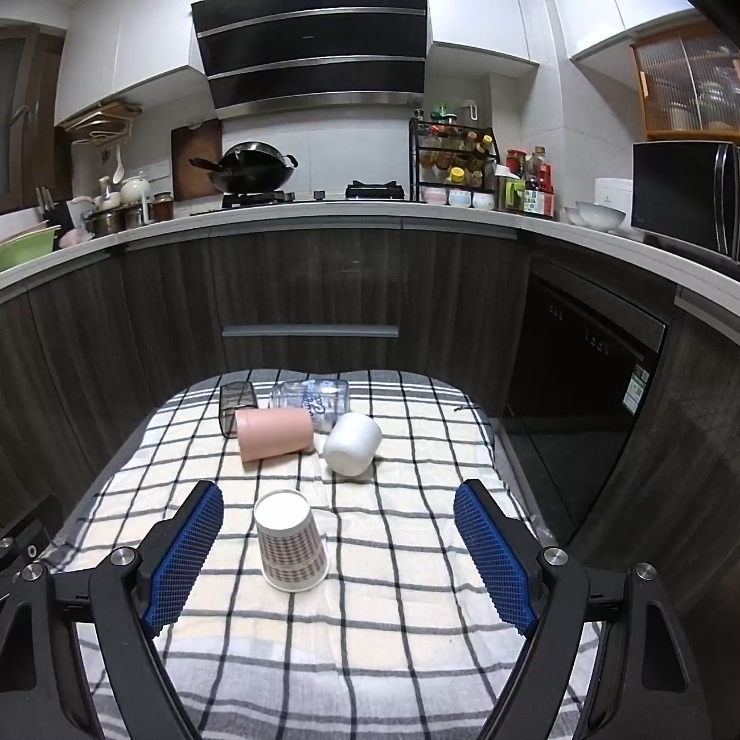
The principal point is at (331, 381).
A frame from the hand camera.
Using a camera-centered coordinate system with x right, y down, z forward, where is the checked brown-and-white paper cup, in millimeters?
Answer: (-42, 134, 284)
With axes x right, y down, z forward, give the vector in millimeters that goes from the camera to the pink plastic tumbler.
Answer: (-86, 56, 466)
